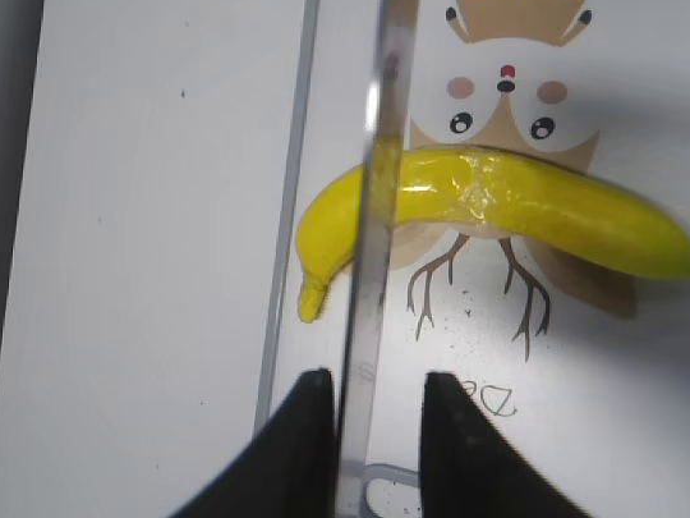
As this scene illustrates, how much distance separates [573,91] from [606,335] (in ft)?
0.358

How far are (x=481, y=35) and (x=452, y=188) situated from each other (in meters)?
0.075

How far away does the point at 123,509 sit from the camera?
377 millimetres

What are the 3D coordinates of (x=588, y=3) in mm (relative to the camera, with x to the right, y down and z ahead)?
(106, -111, 271)

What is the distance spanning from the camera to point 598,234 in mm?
250

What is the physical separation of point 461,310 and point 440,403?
19.4 cm

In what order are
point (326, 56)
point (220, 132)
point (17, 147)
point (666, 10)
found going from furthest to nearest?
point (17, 147)
point (220, 132)
point (326, 56)
point (666, 10)

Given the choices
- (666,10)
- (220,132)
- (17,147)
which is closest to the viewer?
(666,10)

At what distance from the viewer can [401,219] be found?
29.0 cm

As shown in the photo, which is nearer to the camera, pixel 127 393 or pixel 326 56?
pixel 326 56

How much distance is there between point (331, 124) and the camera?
31.4 centimetres

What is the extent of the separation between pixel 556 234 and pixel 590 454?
0.104 metres

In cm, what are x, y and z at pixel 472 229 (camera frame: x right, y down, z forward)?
(6.0, -1.4, 29.3)

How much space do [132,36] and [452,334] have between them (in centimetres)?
24.2

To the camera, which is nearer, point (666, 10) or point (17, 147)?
point (666, 10)

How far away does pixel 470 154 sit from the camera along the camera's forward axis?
27.3 cm

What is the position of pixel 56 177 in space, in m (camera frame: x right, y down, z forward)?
(-0.171, -0.049, 0.381)

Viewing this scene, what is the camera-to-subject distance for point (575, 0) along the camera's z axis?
0.272m

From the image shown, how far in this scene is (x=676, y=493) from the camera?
271 millimetres

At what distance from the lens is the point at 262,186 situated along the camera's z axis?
1.100 feet

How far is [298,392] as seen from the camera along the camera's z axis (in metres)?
0.108

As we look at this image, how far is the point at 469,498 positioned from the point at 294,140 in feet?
0.842

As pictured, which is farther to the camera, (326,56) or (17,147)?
(17,147)
